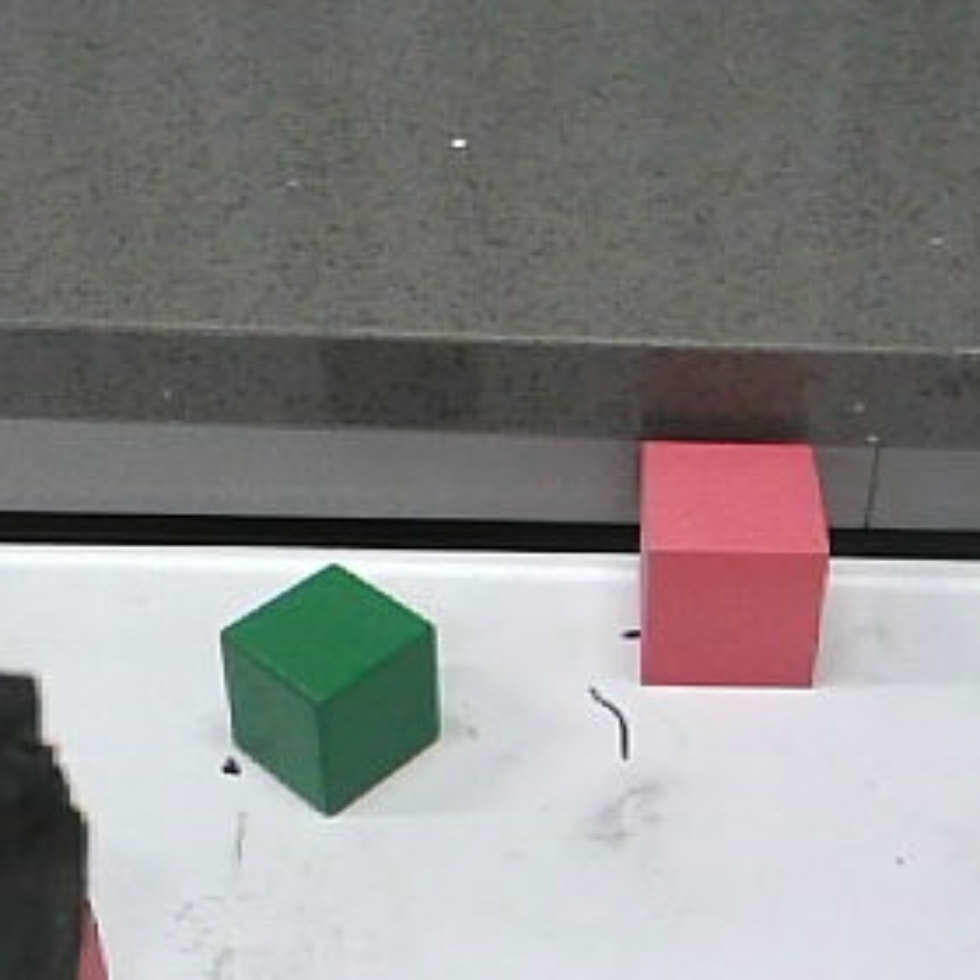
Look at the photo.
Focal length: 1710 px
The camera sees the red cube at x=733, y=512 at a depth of 565 mm.
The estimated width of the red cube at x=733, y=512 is 58 mm.
